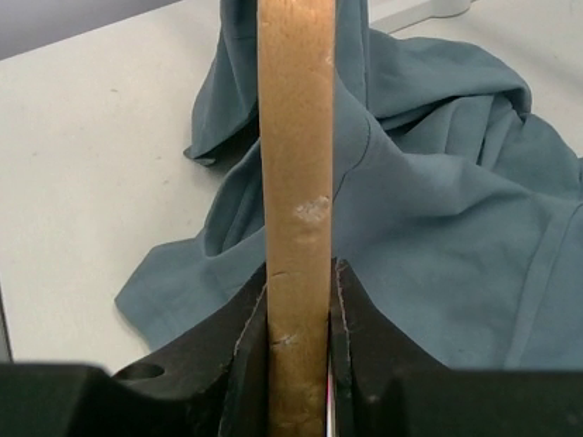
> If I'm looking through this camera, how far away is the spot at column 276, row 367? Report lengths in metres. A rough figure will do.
around 0.10 metres
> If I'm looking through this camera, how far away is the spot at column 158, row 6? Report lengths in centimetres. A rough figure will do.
around 72 centimetres
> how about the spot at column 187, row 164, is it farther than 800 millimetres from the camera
no
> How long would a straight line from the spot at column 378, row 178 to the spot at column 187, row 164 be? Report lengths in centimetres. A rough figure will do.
around 23 centimetres
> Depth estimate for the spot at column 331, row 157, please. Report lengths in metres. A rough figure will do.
around 0.09 metres
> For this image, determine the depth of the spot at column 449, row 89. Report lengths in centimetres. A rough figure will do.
around 36 centimetres
